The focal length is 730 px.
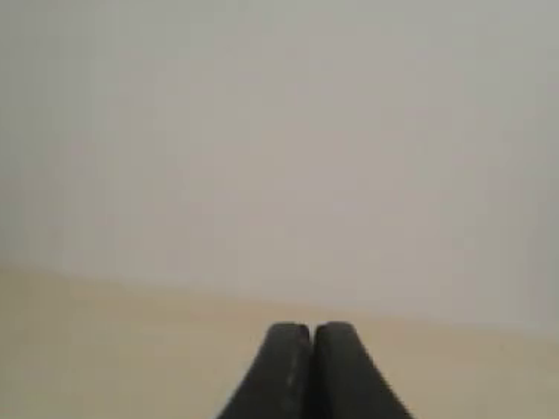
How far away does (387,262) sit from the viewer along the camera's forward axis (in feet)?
2.29

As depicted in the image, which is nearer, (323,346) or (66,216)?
(323,346)

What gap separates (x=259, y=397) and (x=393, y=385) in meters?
0.60

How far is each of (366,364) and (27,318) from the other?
613 mm

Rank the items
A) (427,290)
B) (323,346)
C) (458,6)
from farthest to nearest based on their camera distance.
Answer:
(427,290)
(458,6)
(323,346)

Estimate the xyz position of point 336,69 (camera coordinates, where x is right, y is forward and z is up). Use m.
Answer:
(0.046, 0.581, 0.113)

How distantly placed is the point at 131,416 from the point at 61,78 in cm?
27.5

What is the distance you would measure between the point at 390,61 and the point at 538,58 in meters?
0.12

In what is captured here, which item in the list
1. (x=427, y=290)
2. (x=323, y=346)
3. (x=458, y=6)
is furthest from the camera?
(x=427, y=290)

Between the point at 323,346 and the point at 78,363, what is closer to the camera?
the point at 323,346

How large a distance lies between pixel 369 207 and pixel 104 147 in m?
0.24

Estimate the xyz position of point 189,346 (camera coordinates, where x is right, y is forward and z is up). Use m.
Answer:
(-0.080, 0.669, -0.123)

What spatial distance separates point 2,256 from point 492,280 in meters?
0.47

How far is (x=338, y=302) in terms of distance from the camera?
2.391ft

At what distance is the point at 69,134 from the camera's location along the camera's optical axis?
0.62m

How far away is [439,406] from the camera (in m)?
0.66

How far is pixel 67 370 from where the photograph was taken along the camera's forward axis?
0.62m

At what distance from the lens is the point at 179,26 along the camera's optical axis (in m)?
0.56

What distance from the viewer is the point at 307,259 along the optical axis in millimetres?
697

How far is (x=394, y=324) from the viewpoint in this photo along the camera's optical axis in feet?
2.43

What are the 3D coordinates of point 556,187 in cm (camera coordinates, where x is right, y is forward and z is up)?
(24.7, 64.7, 1.9)

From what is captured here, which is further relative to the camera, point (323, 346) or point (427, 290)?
point (427, 290)

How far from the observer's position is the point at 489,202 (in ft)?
2.16
